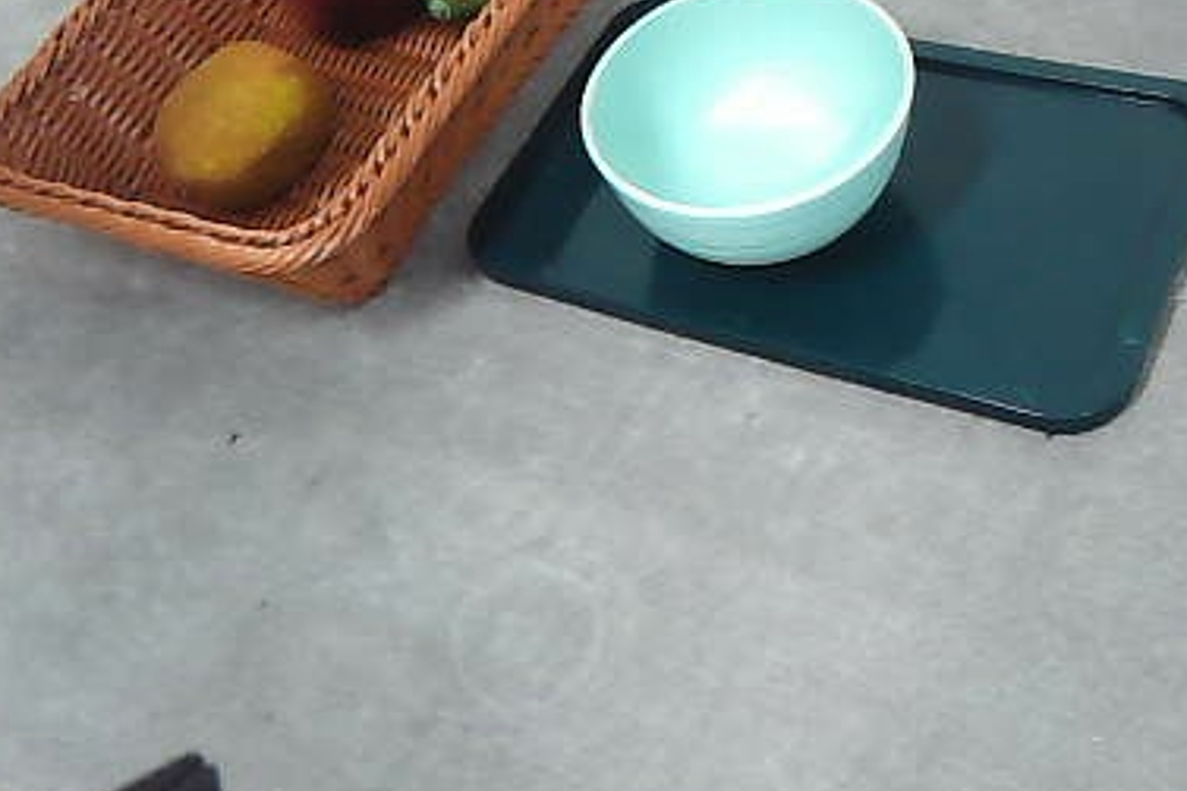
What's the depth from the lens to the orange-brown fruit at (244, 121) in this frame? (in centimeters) 54.7
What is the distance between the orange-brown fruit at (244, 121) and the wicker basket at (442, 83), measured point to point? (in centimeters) 7.9
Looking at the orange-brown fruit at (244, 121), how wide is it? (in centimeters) 6.9
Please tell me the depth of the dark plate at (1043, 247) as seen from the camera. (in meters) 0.514
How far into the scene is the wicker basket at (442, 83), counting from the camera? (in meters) 0.539
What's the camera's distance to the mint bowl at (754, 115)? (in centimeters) 54.9
